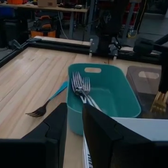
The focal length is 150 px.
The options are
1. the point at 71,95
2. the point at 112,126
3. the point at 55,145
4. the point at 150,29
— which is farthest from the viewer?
the point at 150,29

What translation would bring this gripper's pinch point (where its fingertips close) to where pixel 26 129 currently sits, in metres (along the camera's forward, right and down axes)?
(0.207, -0.120, 0.081)

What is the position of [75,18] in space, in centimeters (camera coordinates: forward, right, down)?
(298.0, -16.6, -128.8)

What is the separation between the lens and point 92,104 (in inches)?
15.43

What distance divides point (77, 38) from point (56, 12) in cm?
63.5

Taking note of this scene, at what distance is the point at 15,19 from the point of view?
8.827ft

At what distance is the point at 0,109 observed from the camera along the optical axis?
355 mm

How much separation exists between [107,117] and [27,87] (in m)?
0.41

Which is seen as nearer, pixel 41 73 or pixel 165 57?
pixel 165 57

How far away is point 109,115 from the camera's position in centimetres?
38.6

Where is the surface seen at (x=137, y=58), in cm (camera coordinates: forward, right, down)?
(69.6, 22.8, -11.3)

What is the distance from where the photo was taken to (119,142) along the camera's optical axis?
2.32 inches

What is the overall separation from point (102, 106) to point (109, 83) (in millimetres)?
93

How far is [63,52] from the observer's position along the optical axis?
2.314 ft

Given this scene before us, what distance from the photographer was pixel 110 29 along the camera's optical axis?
61.3 cm

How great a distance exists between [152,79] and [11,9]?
3.19 m

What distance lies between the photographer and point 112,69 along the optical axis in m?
0.46

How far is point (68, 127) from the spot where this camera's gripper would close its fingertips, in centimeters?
24.5

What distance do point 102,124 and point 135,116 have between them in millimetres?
241

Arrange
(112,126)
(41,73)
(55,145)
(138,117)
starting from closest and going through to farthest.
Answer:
(55,145), (112,126), (138,117), (41,73)

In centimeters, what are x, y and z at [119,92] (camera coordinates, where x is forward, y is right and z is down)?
(42.2, 9.3, 2.3)

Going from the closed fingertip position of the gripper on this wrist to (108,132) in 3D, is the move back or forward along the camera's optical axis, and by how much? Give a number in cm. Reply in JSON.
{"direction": "back", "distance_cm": 4.3}

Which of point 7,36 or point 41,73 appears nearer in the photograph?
point 41,73

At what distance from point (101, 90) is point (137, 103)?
173 millimetres

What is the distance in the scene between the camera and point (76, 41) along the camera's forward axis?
2.720 feet

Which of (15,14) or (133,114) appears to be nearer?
(133,114)

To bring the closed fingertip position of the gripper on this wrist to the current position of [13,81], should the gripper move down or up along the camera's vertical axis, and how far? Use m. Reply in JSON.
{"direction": "up", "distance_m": 0.027}
